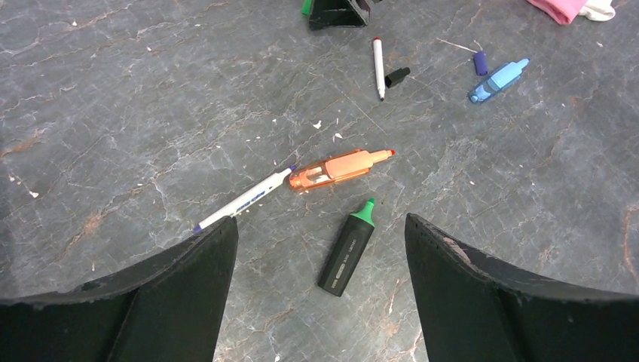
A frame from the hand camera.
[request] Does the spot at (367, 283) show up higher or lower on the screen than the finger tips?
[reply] Lower.
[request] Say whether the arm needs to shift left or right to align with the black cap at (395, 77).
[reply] Right.
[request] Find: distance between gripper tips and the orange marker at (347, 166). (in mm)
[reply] About 185 millimeters.
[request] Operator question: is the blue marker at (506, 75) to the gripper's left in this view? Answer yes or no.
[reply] No.
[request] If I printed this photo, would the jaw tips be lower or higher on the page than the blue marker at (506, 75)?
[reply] Lower.
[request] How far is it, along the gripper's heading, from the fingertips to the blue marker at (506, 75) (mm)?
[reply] About 280 millimeters.
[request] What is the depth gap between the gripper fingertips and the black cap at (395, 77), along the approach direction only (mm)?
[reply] About 253 millimeters.
